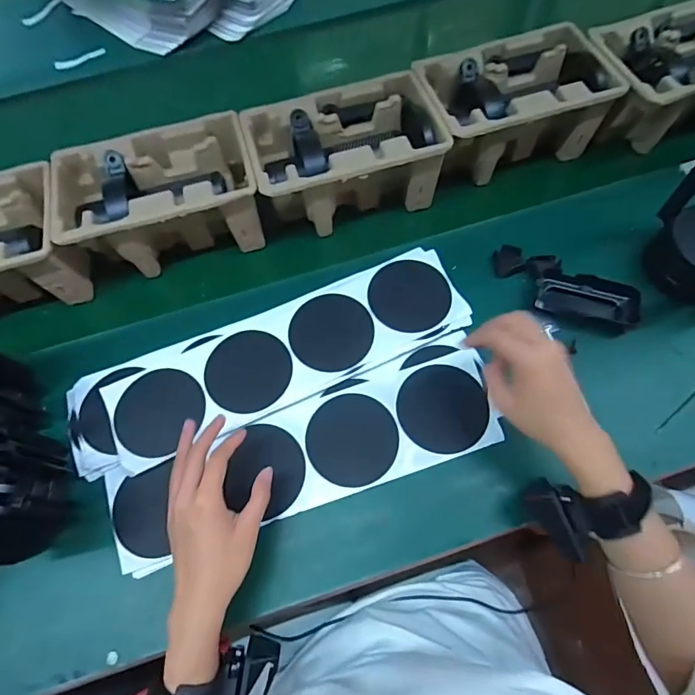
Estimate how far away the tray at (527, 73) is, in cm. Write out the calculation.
Opposite edges: (447, 126), (622, 76)
Real size ~ 24.0 cm
Size in pixels = sqrt((622 - 447)**2 + (126 - 76)**2) = 182 px
Focal length ~ 450 px
Depth = focal length * real size / size in pixels = 450 * 24.0 / 182 = 59.3 cm
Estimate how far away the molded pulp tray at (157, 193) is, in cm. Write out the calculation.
Opposite edges: (51, 227), (256, 180)
Real size ~ 25.9 cm
Size in pixels = sqrt((256 - 51)**2 + (227 - 180)**2) = 210 px
Depth = focal length * real size / size in pixels = 450 * 25.9 / 210 = 55.5 cm
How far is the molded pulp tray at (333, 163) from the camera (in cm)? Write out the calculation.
Opposite edges: (257, 187), (452, 137)
Real size ~ 25.7 cm
Size in pixels = sqrt((452 - 257)**2 + (187 - 137)**2) = 201 px
Depth = focal length * real size / size in pixels = 450 * 25.7 / 201 = 57.5 cm
